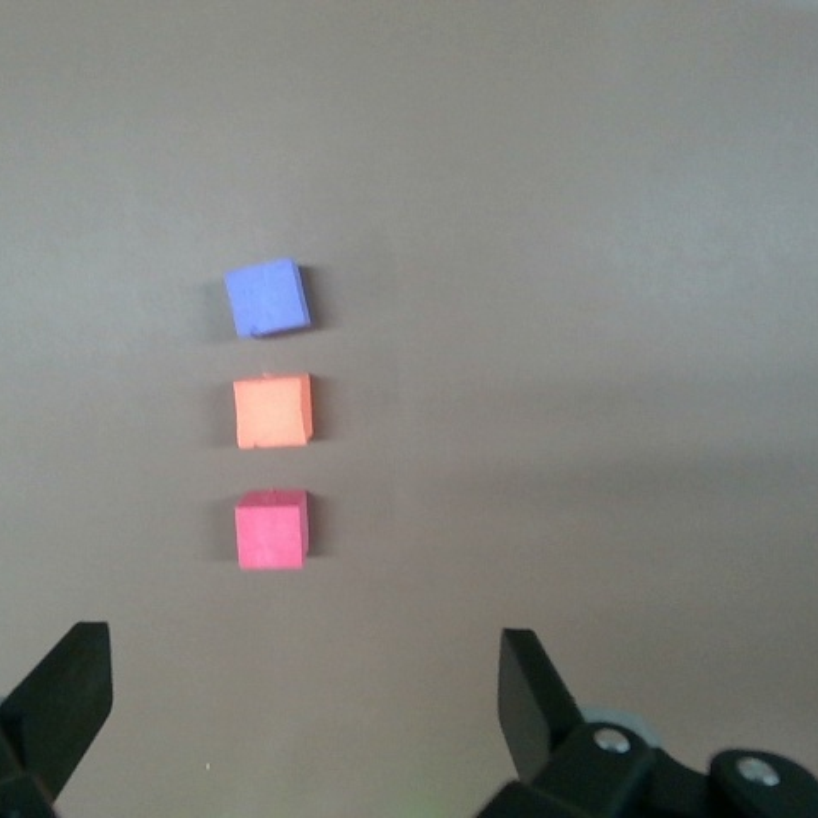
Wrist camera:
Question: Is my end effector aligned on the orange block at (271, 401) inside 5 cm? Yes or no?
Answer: no

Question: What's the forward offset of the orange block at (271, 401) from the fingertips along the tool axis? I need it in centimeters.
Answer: about 43.6 cm

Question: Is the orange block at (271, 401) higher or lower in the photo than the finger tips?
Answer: higher

